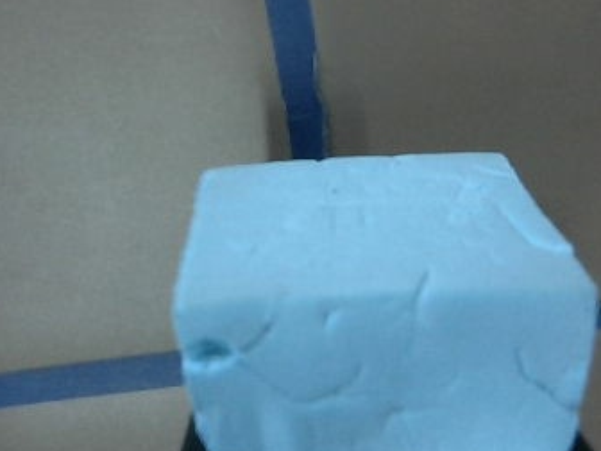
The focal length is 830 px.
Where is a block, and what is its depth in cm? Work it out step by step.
Location: (385, 315)
Edge pixels: (183, 356), (591, 356)
Apparent span = 591 - 183 = 408 px
True span ≈ 5.9 cm
Distance from the camera = focal length * true span / apparent span = 830 * 5.9 / 408 = 12.0 cm
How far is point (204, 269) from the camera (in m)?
0.126
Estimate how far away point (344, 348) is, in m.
0.119
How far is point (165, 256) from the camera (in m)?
0.207
